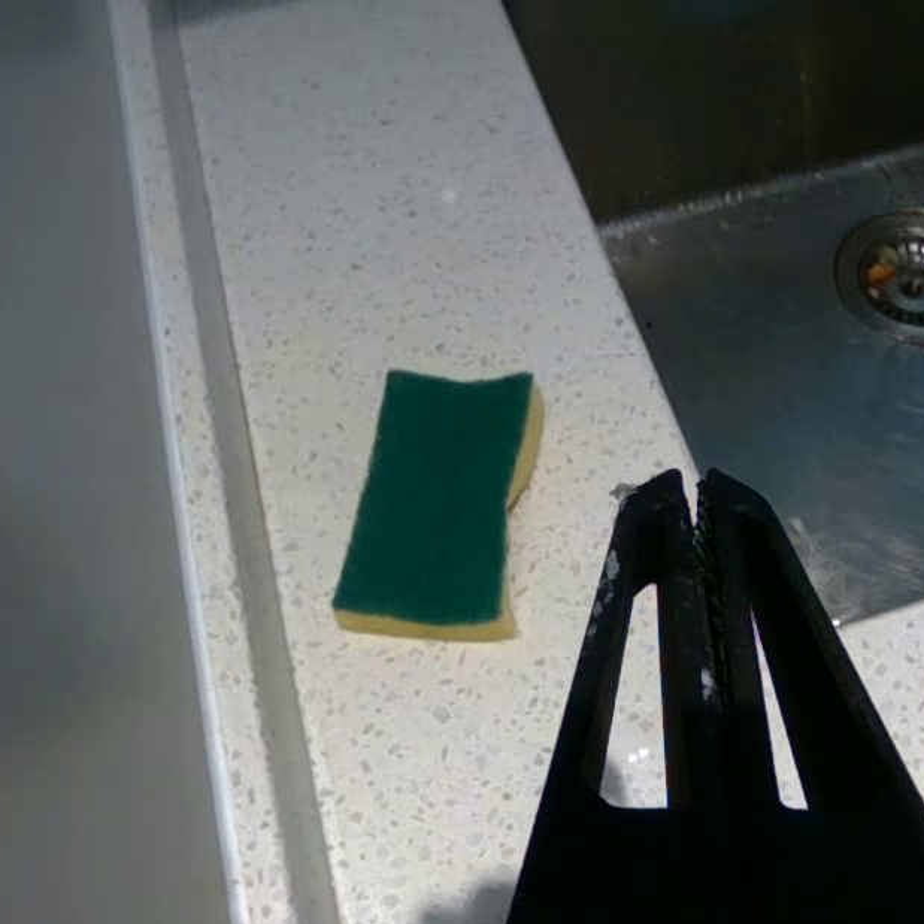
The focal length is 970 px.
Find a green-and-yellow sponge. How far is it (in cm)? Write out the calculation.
Pixel: (442, 499)
Edge pixels: (362, 491), (511, 512)
Size in pixels = sqrt((511 - 362)^2 + (512 - 491)^2) = 150 px
Actual size ≈ 5.9 cm
Distance = focal length * actual size / size in pixels = 970 * 5.9 / 150 = 38.2 cm
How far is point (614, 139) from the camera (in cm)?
63.0
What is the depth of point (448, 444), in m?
0.383
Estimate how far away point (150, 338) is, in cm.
37.8
